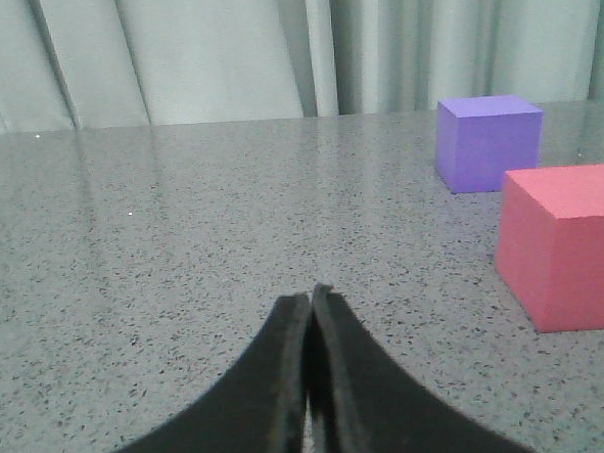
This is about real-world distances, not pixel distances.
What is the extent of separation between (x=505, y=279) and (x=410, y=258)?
54 millimetres

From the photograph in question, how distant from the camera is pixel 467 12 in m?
0.579

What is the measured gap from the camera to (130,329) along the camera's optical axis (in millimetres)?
257

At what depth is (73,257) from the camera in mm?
331

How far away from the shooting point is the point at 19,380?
22.9 cm

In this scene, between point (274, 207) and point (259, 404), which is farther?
point (274, 207)

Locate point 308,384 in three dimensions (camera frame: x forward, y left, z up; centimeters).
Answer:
(10.4, -0.1, -3.3)

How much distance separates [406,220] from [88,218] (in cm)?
24.0

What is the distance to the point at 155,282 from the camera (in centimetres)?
29.5

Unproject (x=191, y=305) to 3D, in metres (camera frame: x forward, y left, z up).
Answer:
(0.272, 0.059, -0.042)

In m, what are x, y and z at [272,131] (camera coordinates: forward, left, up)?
(0.577, 0.034, 0.110)

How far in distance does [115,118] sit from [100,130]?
24 millimetres

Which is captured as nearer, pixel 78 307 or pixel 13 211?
pixel 78 307

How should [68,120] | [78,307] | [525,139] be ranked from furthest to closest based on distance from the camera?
[68,120] → [525,139] → [78,307]

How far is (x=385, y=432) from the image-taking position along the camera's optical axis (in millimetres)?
64

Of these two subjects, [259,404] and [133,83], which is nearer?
[259,404]

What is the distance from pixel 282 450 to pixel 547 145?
0.478 m

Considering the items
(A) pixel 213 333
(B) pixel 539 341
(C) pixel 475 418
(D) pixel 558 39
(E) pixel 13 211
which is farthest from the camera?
(D) pixel 558 39

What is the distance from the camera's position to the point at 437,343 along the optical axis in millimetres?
231

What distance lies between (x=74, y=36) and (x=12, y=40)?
0.073 m

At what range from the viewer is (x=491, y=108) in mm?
372

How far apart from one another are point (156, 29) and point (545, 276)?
529 mm

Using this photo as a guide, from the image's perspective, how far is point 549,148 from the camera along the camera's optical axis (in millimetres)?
458
